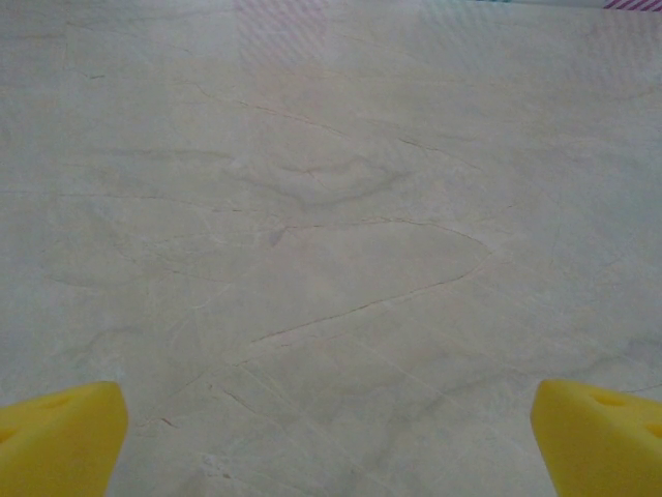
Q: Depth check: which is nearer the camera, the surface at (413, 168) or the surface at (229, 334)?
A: The surface at (229, 334).
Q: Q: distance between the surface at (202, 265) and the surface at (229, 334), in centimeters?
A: 4 centimetres.
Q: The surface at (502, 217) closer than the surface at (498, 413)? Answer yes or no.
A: No.
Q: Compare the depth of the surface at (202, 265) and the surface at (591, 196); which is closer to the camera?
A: The surface at (202, 265).
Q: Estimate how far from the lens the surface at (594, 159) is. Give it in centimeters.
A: 24 centimetres.
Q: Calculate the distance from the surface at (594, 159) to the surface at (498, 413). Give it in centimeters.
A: 18 centimetres.
